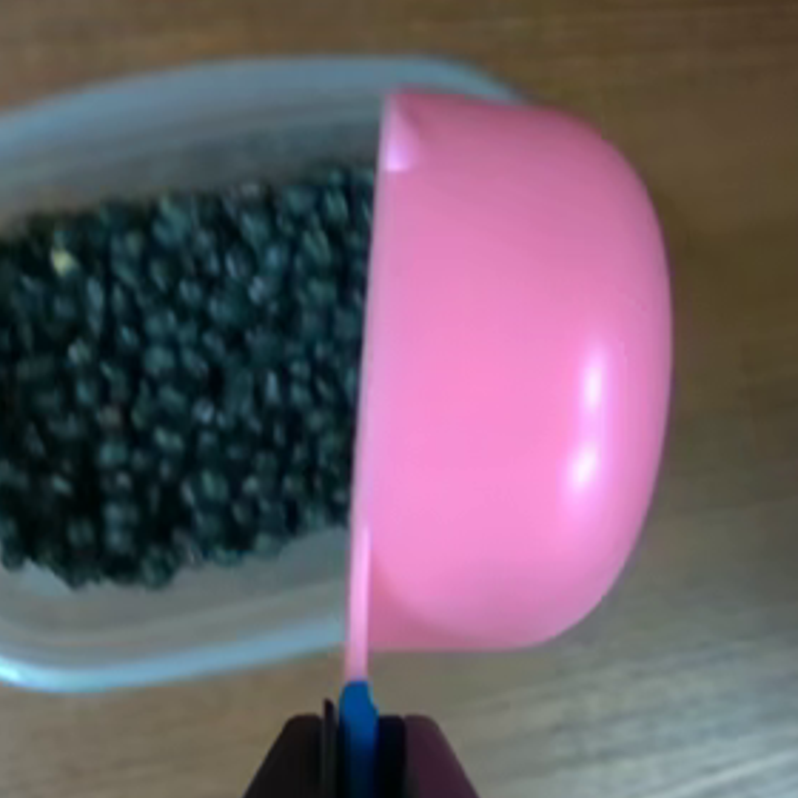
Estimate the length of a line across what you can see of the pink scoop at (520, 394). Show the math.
Real size ≈ 3.1 cm
Edges: (364, 383), (665, 405)
Size in the image = √((665 − 364)² + (405 − 383)²) = 302 px
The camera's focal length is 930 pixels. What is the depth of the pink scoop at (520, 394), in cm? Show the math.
Depth = focal length × real size / size in the image = 930 × 3.1 / 302 = 9.5 cm
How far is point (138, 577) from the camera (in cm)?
22.2
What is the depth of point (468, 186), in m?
0.094
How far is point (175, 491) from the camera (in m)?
0.231
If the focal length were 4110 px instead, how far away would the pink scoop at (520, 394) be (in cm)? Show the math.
Depth = focal length × real size / size in the image = 4110 × 3.1 / 302 = 42.2 cm
